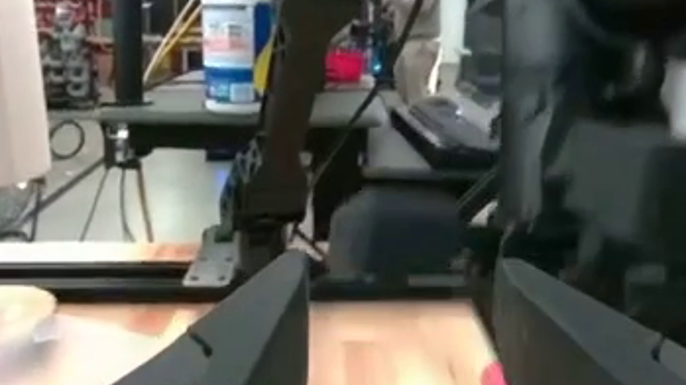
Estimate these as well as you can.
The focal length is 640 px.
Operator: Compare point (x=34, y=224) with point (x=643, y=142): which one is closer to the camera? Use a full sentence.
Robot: Of point (x=34, y=224) and point (x=643, y=142), the camera is closer to point (x=643, y=142).
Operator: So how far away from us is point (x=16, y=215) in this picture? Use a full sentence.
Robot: Seen from the camera, point (x=16, y=215) lies at a depth of 3.037 m.
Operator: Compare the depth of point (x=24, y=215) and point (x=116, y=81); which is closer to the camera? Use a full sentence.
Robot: In the comparison between point (x=24, y=215) and point (x=116, y=81), the closer to the camera is point (x=116, y=81).
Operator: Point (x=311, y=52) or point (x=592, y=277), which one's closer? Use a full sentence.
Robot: Looking at point (x=592, y=277) and point (x=311, y=52), the camera sits closer to point (x=592, y=277).
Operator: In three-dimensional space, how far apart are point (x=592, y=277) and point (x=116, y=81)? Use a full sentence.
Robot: As the crow flies, point (x=592, y=277) to point (x=116, y=81) is 0.934 m.
